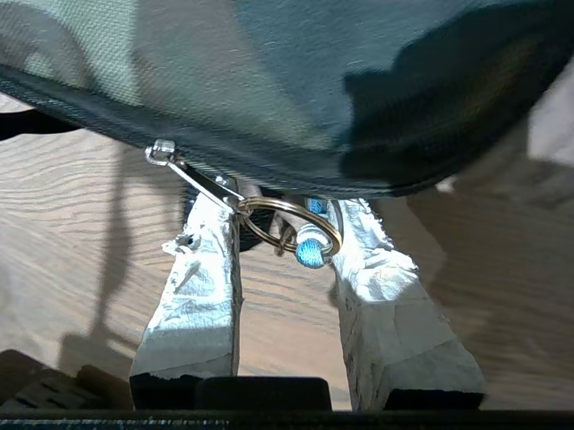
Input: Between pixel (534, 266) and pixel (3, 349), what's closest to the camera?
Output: Pixel (534, 266) is the nearer one.
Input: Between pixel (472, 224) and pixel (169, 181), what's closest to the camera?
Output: Pixel (472, 224) is closer.
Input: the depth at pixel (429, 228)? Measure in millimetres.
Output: Maybe 258 mm.
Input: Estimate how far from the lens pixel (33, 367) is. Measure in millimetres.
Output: 400 mm or so.
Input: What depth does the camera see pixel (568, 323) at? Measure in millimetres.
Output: The depth is 253 mm.
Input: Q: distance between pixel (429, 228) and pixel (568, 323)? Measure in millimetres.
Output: Roughly 100 mm in a straight line.
